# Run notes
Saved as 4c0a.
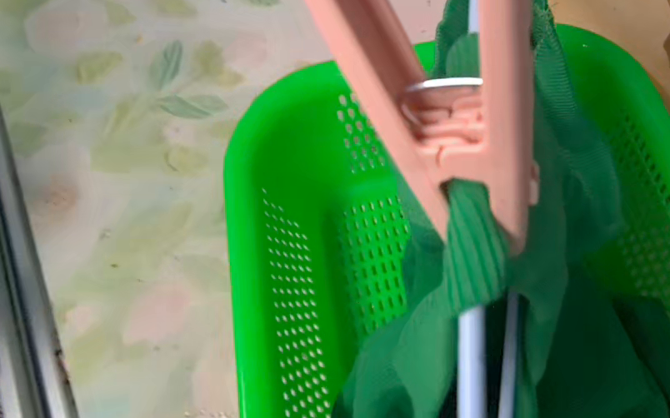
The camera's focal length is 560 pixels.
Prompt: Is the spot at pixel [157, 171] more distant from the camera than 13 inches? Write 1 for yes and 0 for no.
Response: 1

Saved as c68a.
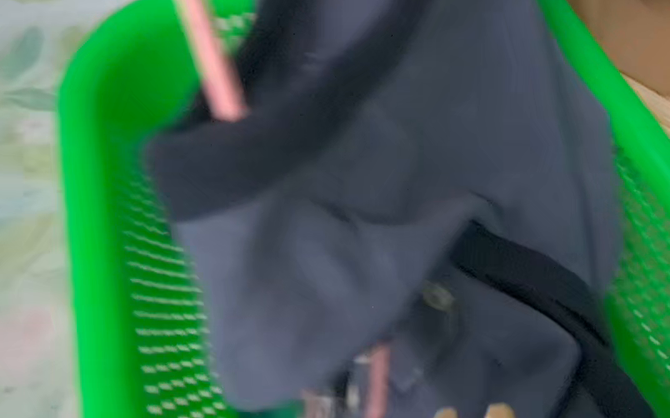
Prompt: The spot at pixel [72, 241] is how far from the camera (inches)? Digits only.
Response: 10.0

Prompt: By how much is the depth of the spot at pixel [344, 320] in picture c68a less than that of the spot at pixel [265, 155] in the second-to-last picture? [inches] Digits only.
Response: 8.8

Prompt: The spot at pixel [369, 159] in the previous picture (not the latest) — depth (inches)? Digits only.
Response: 16.2

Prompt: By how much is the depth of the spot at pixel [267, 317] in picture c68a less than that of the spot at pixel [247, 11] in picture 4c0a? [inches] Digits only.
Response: 15.6

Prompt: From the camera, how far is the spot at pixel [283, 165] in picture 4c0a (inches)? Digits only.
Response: 15.0

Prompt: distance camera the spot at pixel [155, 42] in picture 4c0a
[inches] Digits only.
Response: 20.5

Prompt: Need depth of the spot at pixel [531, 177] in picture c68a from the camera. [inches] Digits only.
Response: 9.0

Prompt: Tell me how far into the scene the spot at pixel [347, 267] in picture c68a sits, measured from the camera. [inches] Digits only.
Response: 5.5

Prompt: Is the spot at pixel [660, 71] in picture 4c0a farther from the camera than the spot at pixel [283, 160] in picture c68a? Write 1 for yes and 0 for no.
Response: 1

